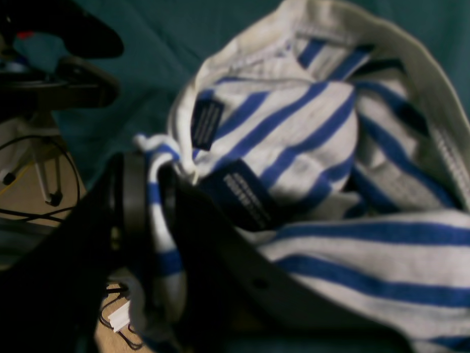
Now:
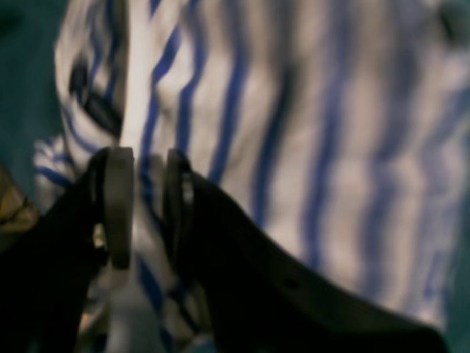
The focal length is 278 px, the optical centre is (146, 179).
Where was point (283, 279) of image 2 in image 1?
on the gripper
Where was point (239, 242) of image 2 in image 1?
on the gripper
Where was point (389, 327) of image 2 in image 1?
on the gripper
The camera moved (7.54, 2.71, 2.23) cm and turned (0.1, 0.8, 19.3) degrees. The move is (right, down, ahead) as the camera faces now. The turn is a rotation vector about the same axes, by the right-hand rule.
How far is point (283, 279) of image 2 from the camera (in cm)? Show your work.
Match in image 1: it moves with the camera, so can't triangulate
Estimated depth ≈ 5.5 cm
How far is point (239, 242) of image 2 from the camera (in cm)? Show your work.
Match in image 1: it moves with the camera, so can't triangulate
Estimated depth ≈ 6.5 cm
